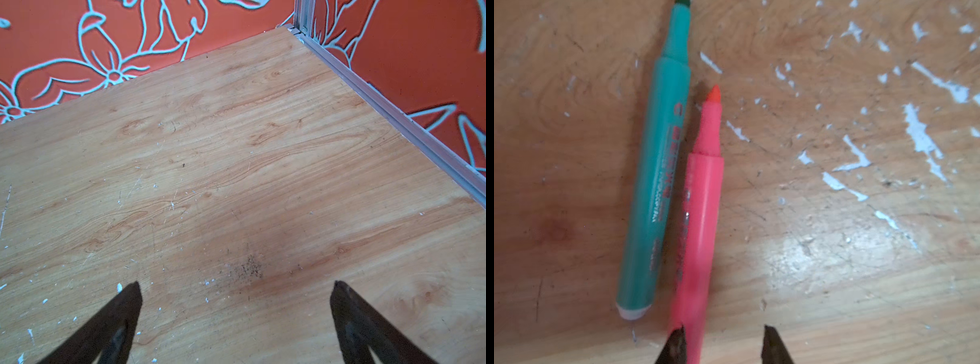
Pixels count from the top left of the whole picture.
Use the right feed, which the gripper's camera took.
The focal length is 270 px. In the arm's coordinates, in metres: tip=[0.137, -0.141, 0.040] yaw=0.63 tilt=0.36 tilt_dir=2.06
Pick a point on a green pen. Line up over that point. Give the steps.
Green pen: at (652, 175)
Where the gripper would land: (712, 298)
Error right in the image ≈ -0.024 m
Error up in the image ≈ 0.054 m
Image right, in the arm's axes = (cos(yaw), sin(yaw)) = (cos(0.63), sin(0.63)) = (0.808, 0.589)
Image up, in the arm's axes = (-sin(yaw), cos(yaw)) = (-0.589, 0.808)
Move = error right × image right + error up × image up = -0.024 × (0.808, 0.589) + 0.054 × (-0.589, 0.808) = (-0.051, 0.029) m
New position = tip + move = (0.137, -0.141) + (-0.051, 0.029) = (0.086, -0.112) m
Length of the move = √((-0.051)² + 0.029²) = 0.059 m
Lined up before the move (within 0.02 m)? 0.059 ≥ 0.02, so no
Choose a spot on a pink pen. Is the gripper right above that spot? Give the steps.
Pink pen: at (699, 229)
Where the gripper would land: (712, 298)
Error right in the image ≈ -0.006 m
Error up in the image ≈ 0.034 m
Image right, in the arm's axes = (cos(yaw), sin(yaw)) = (cos(0.63), sin(0.63)) = (0.808, 0.589)
Image up, in the arm's axes = (-sin(yaw), cos(yaw)) = (-0.589, 0.808)
Move = error right × image right + error up × image up = -0.006 × (0.808, 0.589) + 0.034 × (-0.589, 0.808) = (-0.025, 0.024) m
New position = tip + move = (0.137, -0.141) + (-0.025, 0.024) = (0.112, -0.117) m
Length of the move = √((-0.025)² + 0.024²) = 0.035 m
Lined up (within 0.02 m)? 0.035 ≥ 0.02, so no
